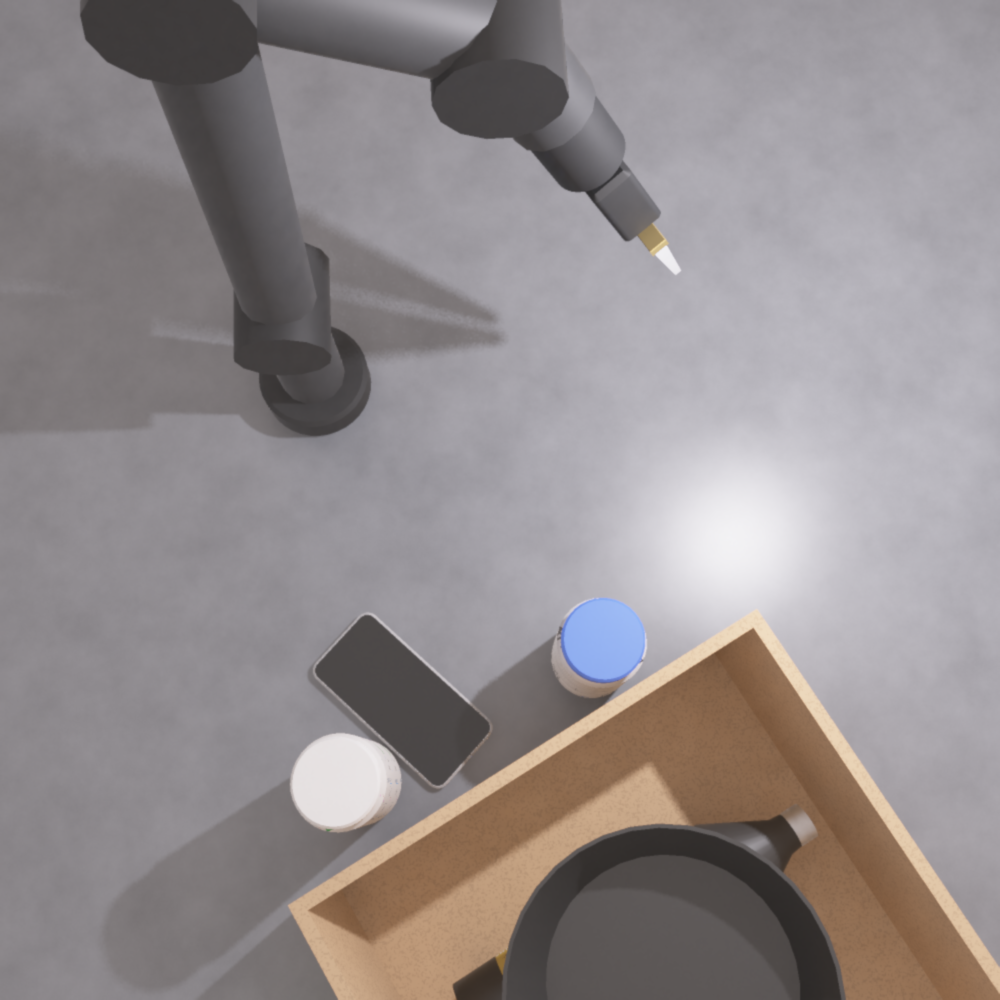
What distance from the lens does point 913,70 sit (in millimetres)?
1149

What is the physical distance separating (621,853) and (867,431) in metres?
0.463

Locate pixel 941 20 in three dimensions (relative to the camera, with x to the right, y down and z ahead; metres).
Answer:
(0.452, -0.491, 1.162)

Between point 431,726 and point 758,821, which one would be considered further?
point 431,726

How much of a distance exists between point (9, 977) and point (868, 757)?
750 millimetres

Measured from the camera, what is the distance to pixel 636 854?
2.800 ft

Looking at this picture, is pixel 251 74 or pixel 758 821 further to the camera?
pixel 758 821

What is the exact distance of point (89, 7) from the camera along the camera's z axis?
48.4 cm

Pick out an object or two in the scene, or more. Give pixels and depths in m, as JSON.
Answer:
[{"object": "jar", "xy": [598, 647], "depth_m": 0.873}]

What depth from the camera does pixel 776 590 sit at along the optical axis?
1022mm

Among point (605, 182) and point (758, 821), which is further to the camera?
point (758, 821)

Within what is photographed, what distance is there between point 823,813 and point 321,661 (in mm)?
450

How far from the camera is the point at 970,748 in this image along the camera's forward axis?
0.987 meters

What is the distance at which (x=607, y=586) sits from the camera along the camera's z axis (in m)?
1.023

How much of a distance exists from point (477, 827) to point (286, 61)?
77.5 centimetres

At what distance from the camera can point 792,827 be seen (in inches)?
35.94

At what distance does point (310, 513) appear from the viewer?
1041mm

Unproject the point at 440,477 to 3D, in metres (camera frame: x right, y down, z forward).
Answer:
(-0.055, -0.021, 1.049)
